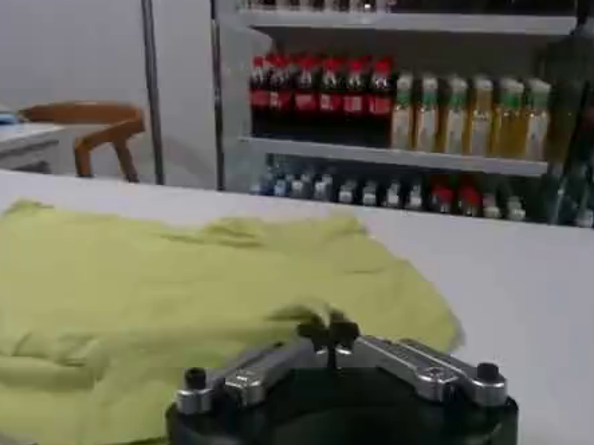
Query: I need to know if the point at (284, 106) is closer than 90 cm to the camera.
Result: no
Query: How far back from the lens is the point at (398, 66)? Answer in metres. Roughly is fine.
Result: roughly 1.51 m
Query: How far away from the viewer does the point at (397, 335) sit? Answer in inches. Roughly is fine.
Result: roughly 13 in
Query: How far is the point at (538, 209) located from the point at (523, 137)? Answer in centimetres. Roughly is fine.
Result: roughly 21 cm
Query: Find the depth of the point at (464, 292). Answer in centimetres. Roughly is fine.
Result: roughly 39 cm
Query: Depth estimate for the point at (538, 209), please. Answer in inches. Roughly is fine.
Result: roughly 49 in
